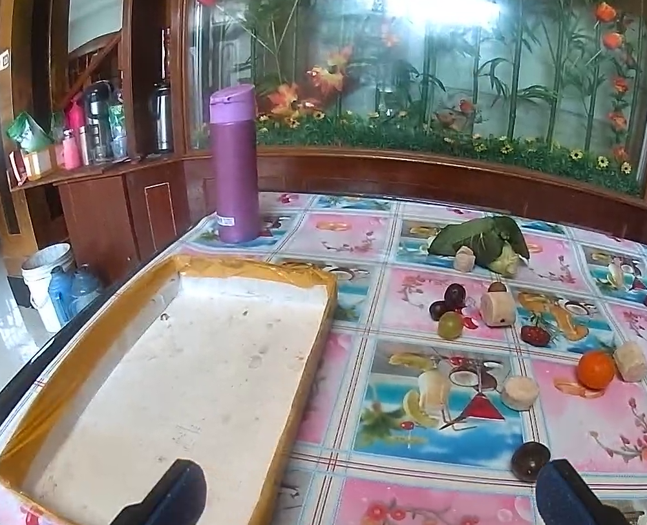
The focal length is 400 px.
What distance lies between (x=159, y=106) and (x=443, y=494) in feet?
5.541

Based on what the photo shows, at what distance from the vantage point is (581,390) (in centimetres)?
27.8

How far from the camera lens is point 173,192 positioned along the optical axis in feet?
4.917

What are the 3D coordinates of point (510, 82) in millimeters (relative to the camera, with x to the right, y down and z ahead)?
(617, -666, 1186)

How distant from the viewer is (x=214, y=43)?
1.337 metres

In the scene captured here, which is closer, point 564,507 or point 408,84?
point 564,507

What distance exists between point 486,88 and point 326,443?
134.2 cm

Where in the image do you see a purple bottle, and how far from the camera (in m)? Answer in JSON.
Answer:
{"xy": [233, 162], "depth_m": 0.520}

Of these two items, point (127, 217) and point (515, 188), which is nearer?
point (515, 188)

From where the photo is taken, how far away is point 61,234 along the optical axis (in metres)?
1.844

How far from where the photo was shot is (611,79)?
106.2 cm

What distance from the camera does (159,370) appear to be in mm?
312

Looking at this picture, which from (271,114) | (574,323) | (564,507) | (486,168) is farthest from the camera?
(271,114)

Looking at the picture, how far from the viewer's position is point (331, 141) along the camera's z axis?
4.528ft

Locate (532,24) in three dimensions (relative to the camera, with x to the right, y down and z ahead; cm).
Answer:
(66.9, -88.0, 106.6)

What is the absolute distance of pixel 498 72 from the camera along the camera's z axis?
118.2 cm

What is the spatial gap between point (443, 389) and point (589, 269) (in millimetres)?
369

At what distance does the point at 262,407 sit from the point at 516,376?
200 millimetres
